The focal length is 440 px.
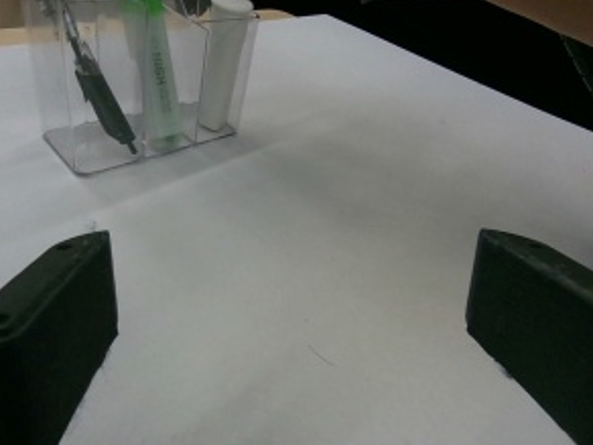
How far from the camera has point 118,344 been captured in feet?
0.584

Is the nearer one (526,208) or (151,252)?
(151,252)

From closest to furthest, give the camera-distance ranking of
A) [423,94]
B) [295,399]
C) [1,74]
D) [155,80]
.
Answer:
[295,399] < [155,80] < [1,74] < [423,94]

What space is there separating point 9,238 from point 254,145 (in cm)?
17.8

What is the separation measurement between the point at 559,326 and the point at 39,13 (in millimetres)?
253

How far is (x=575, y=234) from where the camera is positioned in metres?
0.337

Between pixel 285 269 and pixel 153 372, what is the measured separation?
89 millimetres

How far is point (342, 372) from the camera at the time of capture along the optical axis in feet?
0.645

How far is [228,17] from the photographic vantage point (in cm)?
26.0

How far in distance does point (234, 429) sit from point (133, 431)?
3.7cm

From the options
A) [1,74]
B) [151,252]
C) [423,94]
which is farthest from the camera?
[423,94]

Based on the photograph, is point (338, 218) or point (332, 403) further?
point (338, 218)

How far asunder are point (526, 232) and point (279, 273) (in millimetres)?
195

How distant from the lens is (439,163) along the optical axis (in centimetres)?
37.5

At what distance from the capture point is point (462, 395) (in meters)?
0.204

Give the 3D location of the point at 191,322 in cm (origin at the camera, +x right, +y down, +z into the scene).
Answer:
(-4.8, 4.5, 19.7)

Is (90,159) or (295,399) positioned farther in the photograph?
(90,159)

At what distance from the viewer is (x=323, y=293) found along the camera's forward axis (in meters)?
0.230

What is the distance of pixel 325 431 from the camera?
17.4cm

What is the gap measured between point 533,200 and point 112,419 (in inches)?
13.40

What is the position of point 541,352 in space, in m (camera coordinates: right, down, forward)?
(0.045, 0.024, 0.085)

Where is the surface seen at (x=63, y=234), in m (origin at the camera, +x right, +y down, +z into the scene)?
(-0.119, 0.006, 0.216)

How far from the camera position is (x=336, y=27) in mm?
636
